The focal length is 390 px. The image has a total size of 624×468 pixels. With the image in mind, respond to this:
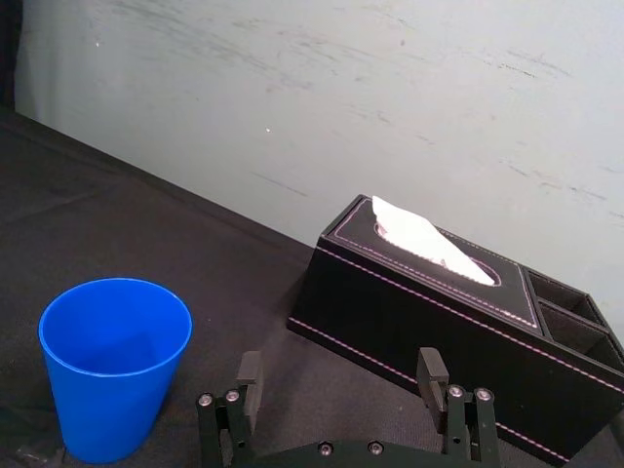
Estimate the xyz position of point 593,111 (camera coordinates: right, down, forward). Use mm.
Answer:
(390, -181, 534)

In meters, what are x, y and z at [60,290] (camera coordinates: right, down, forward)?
(-0.193, 0.038, 0.289)

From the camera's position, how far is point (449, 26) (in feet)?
1.812

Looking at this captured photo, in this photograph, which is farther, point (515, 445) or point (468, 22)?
point (468, 22)

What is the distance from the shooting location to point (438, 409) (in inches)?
5.87

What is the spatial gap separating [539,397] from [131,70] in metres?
0.844

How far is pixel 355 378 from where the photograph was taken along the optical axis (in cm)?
30.7

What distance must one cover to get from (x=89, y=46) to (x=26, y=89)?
0.221m

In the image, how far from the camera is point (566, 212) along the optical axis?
0.593 m

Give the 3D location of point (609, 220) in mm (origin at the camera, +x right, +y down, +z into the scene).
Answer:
(449, -30, 580)

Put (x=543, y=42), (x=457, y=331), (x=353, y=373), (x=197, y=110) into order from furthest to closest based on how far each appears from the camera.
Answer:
(x=197, y=110) → (x=543, y=42) → (x=353, y=373) → (x=457, y=331)

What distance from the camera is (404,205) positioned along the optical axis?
67.3 centimetres

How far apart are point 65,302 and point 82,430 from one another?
0.060 m

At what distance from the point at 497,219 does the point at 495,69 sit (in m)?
0.231

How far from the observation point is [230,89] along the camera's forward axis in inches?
27.58

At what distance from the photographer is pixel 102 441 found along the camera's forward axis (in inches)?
7.21

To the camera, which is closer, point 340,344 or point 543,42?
point 340,344

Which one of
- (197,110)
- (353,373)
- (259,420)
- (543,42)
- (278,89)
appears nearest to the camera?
(259,420)

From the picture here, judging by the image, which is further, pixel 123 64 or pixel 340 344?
pixel 123 64

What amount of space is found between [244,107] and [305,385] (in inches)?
22.10

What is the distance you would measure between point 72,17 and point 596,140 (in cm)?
95.8

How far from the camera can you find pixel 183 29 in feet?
2.263

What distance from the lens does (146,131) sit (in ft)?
2.609
